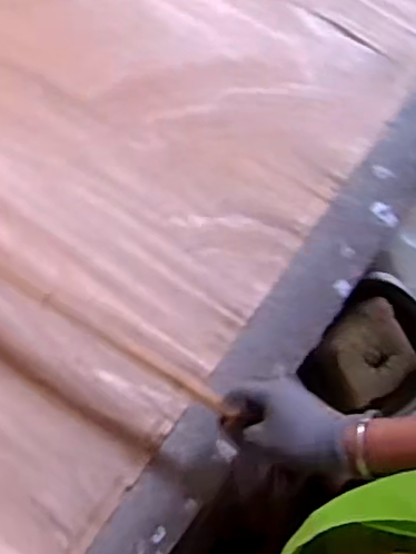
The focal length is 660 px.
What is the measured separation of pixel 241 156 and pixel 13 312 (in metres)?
0.300

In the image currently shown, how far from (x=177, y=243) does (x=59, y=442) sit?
23.7cm

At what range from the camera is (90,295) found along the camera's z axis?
70.5cm

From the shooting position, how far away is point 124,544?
659 millimetres

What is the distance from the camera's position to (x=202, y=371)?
67.8 cm

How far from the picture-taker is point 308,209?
0.721 meters

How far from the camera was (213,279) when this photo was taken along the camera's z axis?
0.708m

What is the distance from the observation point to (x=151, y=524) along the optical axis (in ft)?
2.159

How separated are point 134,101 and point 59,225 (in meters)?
0.168

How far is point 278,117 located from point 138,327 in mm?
284

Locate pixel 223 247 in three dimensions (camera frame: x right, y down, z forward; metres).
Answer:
(0.017, -0.032, 0.718)

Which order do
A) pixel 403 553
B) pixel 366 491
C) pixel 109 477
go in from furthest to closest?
pixel 109 477
pixel 366 491
pixel 403 553

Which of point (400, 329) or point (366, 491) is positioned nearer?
point (366, 491)

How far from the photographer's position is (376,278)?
0.760 m

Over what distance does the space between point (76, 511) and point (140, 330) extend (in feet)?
0.608

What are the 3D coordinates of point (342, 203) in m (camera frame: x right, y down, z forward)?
(0.148, -0.082, 0.719)

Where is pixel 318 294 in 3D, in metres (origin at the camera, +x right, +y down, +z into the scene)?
(0.120, 0.018, 0.706)

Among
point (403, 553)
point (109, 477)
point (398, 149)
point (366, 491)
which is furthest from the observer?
point (398, 149)

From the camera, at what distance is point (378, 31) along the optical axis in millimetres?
752

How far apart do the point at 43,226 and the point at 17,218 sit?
3.2cm

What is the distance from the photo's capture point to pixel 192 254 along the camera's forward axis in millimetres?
717

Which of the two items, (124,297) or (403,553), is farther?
(124,297)
